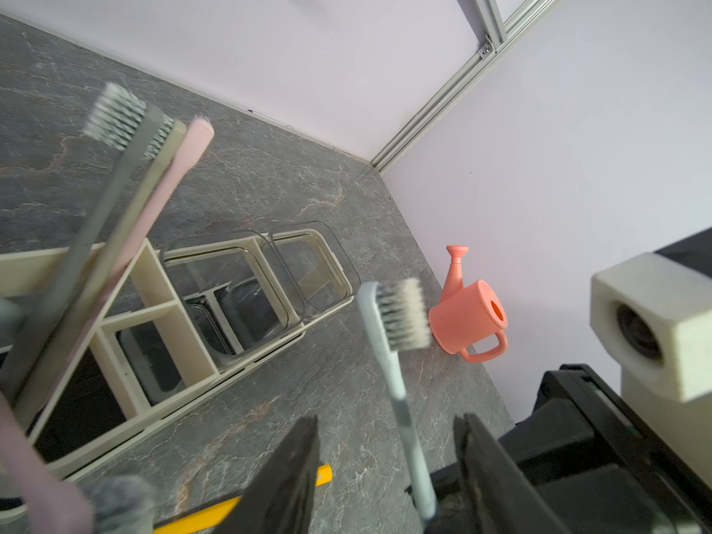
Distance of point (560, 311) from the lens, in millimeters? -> ~623 mm
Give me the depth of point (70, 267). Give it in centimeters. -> ~13.8 cm
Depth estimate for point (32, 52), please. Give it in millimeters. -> ~305 mm
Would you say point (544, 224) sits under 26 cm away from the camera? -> no
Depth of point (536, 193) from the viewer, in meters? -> ~0.636 m
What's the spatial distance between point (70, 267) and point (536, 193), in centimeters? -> ~74.0 cm
